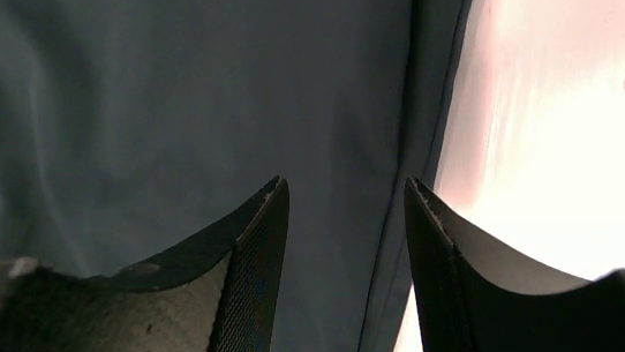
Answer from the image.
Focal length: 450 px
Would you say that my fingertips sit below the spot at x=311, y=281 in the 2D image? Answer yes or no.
no

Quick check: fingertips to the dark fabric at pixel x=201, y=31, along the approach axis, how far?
about 0.080 m

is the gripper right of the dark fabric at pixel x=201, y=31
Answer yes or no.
yes

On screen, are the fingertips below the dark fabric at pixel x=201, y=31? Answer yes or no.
yes

